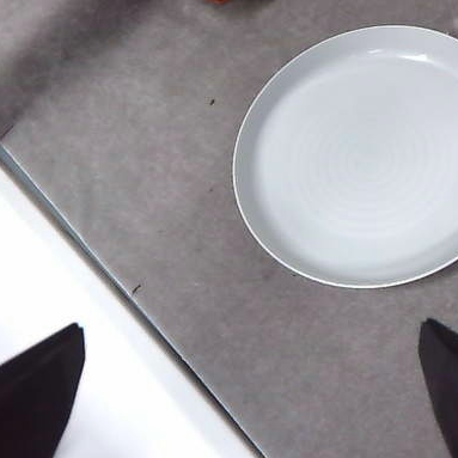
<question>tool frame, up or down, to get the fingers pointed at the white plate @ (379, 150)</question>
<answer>down</answer>
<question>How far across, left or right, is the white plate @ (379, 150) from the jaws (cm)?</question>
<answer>right 8.5 cm</answer>
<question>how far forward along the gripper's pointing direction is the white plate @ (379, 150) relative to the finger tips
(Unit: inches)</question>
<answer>about 9.8 in</answer>
